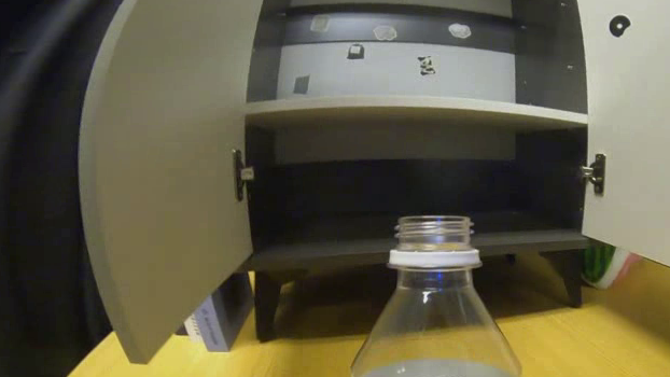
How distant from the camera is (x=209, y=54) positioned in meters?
0.28

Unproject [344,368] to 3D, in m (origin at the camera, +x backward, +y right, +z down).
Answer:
(-0.331, -0.001, 0.221)

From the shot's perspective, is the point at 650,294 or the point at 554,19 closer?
the point at 650,294

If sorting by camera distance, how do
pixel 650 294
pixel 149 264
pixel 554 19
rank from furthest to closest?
pixel 554 19 → pixel 650 294 → pixel 149 264

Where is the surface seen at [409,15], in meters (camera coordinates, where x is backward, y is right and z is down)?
(-0.649, 0.121, -0.431)

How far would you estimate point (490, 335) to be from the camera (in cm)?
9.5

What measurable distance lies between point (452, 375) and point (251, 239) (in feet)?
1.17

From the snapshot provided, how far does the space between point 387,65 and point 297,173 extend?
29.9 centimetres

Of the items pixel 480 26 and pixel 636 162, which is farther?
pixel 480 26

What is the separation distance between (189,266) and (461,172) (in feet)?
1.75

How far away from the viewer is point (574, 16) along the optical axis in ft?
1.33

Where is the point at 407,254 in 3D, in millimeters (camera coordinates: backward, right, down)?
(-107, 23, 24)

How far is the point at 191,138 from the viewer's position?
0.873 ft

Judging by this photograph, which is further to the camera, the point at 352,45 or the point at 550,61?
the point at 352,45

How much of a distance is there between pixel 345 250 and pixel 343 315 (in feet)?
0.41

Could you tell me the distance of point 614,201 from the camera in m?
0.32

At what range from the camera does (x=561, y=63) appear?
46.6cm

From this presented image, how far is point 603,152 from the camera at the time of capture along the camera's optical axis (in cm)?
35.1

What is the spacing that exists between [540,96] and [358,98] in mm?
387

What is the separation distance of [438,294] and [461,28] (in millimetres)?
736

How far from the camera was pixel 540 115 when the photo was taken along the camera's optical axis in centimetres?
38.5

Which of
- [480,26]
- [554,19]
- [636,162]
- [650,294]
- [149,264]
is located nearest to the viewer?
[149,264]

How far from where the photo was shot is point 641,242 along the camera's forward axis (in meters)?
0.27
